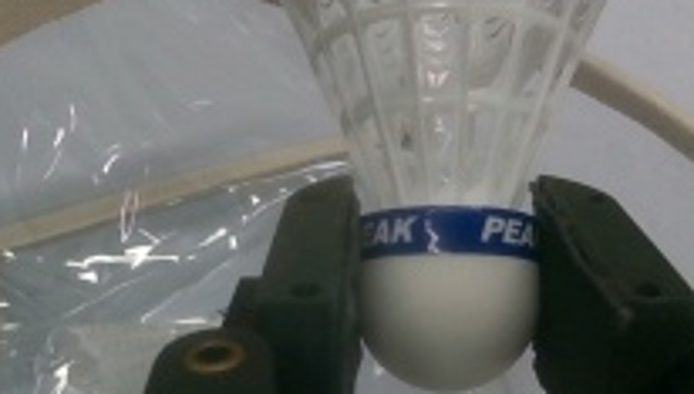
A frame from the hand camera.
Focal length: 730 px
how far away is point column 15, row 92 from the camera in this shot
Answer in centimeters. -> Approx. 34.8 cm
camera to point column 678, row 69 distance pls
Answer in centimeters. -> Approx. 42.0 cm
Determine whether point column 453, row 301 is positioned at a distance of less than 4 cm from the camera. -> No
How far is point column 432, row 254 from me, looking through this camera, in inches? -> Approx. 3.6 in
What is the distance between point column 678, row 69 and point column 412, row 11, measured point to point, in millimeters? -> Approx. 384 mm
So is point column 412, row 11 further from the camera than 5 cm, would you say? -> Yes
